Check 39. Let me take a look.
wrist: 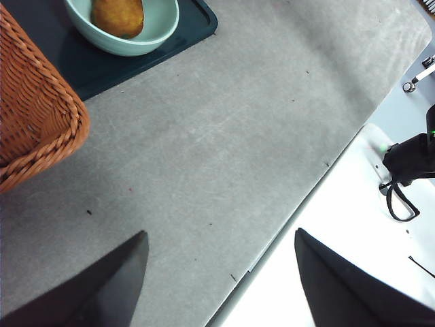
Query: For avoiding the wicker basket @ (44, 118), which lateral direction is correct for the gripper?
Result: right
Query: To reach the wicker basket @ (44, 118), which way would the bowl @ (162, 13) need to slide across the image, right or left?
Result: left
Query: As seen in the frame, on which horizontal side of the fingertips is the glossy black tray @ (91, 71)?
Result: left
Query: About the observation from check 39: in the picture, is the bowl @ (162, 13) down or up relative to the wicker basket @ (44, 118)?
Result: up
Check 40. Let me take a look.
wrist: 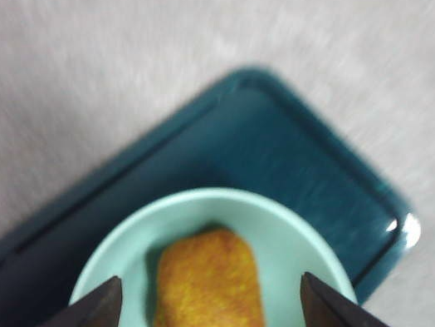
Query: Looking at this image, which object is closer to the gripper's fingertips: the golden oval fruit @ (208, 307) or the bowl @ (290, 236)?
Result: the golden oval fruit
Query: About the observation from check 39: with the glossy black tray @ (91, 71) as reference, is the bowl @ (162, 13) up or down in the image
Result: up
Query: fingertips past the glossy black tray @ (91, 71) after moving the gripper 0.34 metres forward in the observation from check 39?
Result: yep
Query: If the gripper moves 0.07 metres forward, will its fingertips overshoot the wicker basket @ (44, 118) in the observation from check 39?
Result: nope
